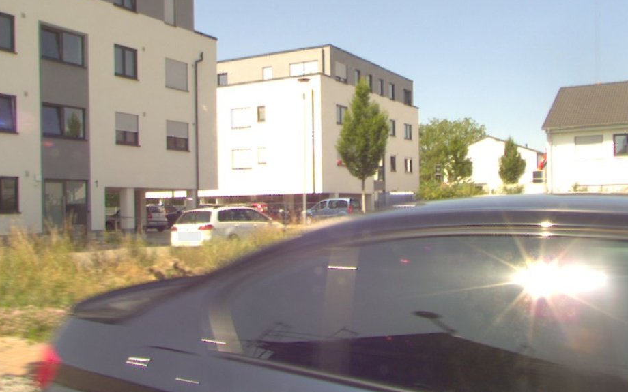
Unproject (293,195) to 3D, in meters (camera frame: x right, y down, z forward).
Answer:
(-1.58, -0.02, 49.11)

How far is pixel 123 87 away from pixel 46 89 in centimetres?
413

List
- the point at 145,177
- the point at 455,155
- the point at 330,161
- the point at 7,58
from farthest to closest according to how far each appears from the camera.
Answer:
the point at 330,161 → the point at 455,155 → the point at 145,177 → the point at 7,58

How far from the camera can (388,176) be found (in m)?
55.6

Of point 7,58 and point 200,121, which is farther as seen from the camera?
point 200,121

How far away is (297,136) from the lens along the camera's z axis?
4618 centimetres

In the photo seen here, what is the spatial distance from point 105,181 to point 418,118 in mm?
39367

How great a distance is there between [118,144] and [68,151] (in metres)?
2.80

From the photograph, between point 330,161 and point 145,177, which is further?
point 330,161

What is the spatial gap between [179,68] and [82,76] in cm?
629

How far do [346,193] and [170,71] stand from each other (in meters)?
19.8

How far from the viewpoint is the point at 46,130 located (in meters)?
25.7

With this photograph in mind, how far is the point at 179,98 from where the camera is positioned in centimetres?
3235

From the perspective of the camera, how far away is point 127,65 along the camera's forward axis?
29.4 metres

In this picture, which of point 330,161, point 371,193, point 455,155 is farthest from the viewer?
point 371,193

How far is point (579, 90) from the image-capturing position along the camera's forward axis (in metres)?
46.6

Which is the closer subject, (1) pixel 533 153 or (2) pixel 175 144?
(2) pixel 175 144

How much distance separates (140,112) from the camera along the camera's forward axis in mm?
29970

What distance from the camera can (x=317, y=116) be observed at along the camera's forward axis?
45.4 meters

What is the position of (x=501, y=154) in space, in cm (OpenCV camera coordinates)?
(1877, -404, 6797)

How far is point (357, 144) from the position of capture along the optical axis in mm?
28460

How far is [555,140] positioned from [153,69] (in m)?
24.9

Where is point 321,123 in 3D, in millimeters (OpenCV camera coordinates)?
(441, -4752, 45361)
